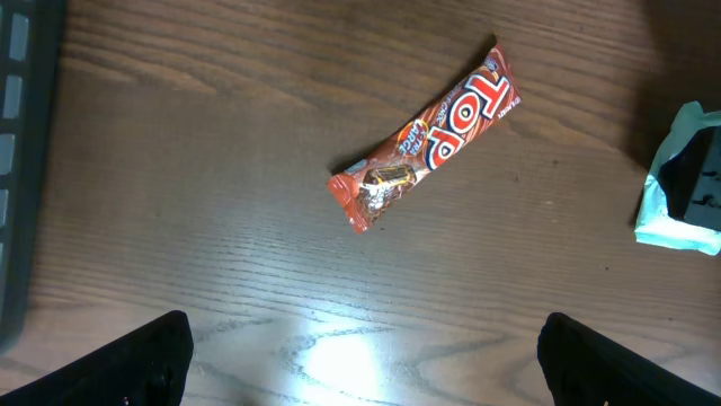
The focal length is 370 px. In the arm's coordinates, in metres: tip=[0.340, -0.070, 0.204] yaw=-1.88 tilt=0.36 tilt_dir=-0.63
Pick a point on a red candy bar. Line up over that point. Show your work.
Red candy bar: at (374, 182)
Going straight down, the gripper lands at: (331, 215)
Gap right in the image: about 0.032 m
Gap up in the image: about 0.029 m
Image right, in the arm's axes = (cos(yaw), sin(yaw)) = (cos(-1.88), sin(-1.88)) = (-0.304, -0.953)
Image up, in the arm's axes = (-sin(yaw), cos(yaw)) = (0.953, -0.304)
Move = gap right * image right + gap up * image up = 0.032 * (-0.304, -0.953) + 0.029 * (0.953, -0.304) = (0.018, -0.039) m
New position = tip + move = (0.340, -0.070) + (0.018, -0.039) = (0.358, -0.109) m
Distance to move = sqrt(0.018^2 + (-0.039)^2) = 0.043 m
Lined up to begin with (within 0.02 m)? 0.043 >= 0.02, so no
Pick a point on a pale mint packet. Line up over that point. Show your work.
Pale mint packet: at (665, 231)
Going straight down, the gripper lands at: (331, 215)
Gap right in the image: about 0.298 m
Gap up in the image: about -0.016 m
Image right, in the arm's axes = (cos(yaw), sin(yaw)) = (cos(-1.88), sin(-1.88)) = (-0.304, -0.953)
Image up, in the arm's axes = (-sin(yaw), cos(yaw)) = (0.953, -0.304)
Move = gap right * image right + gap up * image up = 0.298 * (-0.304, -0.953) + (-0.016) * (0.953, -0.304) = (-0.106, -0.279) m
New position = tip + move = (0.340, -0.070) + (-0.106, -0.279) = (0.234, -0.349) m
Distance to move = sqrt((-0.106)^2 + (-0.279)^2) = 0.298 m
Lined up to begin with (within 0.02 m)? 0.298 >= 0.02, so no
